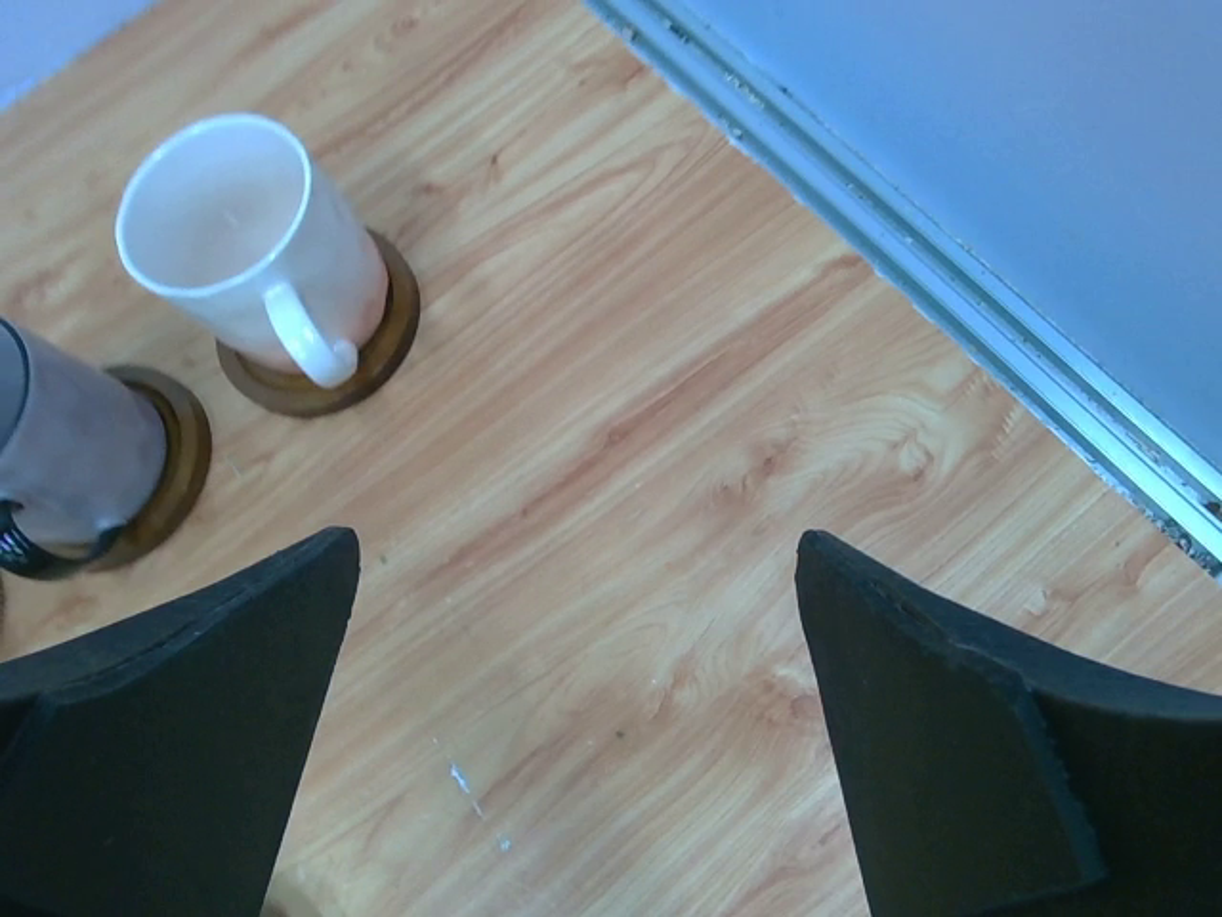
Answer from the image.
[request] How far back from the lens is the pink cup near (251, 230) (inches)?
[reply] It's roughly 13.6 in from the lens.
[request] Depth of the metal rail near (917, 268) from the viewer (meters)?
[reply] Around 0.363 m.
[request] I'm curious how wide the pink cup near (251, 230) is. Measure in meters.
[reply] The pink cup near (251, 230): about 0.083 m.
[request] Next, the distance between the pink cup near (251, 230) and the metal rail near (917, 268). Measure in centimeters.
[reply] roughly 32.1 cm
